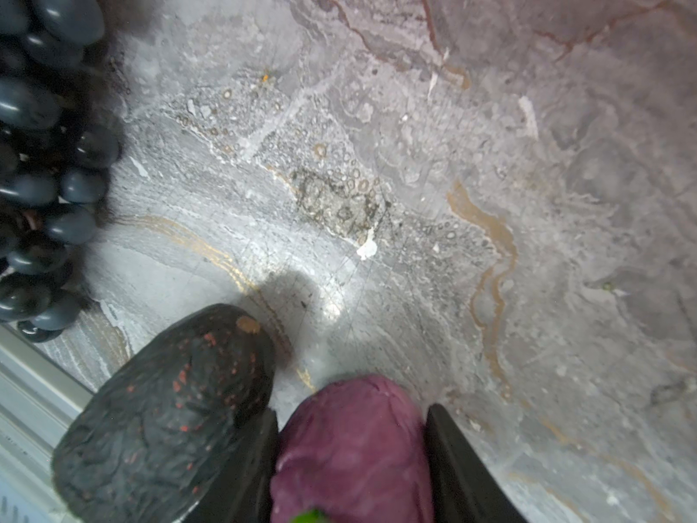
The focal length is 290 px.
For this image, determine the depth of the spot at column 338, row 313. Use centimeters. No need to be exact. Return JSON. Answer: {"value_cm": 12}
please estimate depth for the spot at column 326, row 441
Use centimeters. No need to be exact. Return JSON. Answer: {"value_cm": 8}
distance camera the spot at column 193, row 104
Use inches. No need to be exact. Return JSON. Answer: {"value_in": 5}
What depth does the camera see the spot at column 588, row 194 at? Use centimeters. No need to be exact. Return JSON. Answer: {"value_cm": 9}
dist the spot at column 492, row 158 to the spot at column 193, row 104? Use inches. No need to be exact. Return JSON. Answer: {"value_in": 5}
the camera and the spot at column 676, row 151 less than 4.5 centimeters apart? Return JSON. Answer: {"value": false}
